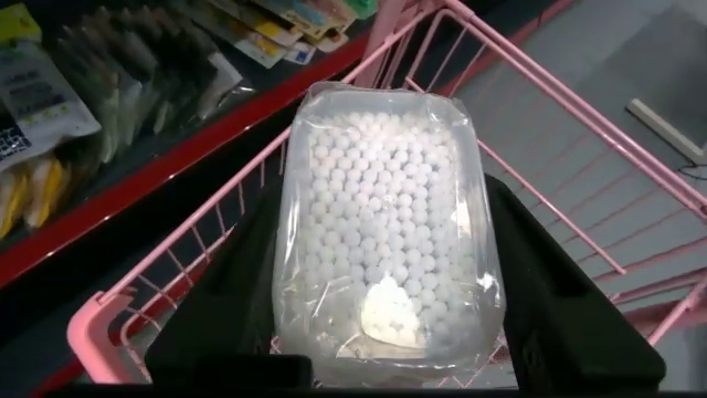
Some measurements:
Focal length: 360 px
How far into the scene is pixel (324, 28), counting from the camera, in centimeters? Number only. 65.9
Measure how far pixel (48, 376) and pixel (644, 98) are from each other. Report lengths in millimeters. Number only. 1851
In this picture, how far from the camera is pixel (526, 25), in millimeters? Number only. 1146
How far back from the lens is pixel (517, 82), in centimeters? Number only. 131.6
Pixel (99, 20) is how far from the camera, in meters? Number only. 0.566
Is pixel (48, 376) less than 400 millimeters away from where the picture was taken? No
